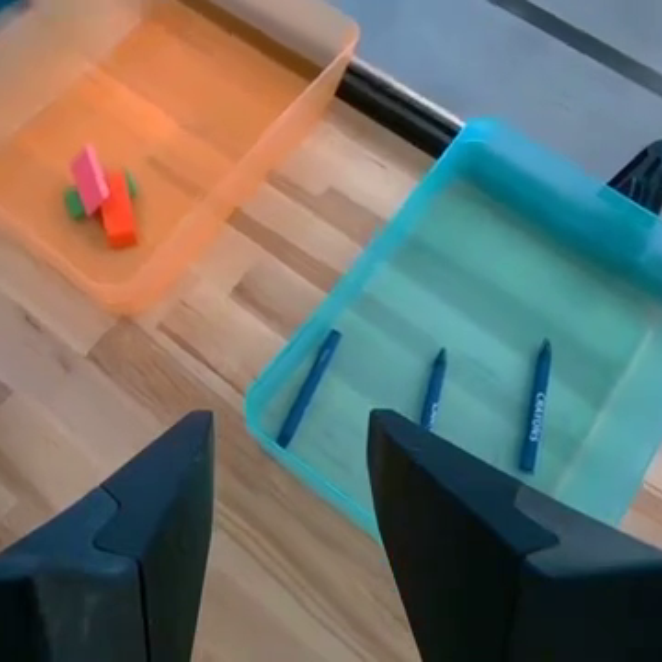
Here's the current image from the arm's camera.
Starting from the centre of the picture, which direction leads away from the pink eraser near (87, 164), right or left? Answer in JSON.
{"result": "right"}
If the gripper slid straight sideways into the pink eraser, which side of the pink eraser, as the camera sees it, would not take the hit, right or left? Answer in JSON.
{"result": "left"}
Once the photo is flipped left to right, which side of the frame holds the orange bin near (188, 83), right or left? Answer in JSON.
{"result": "right"}
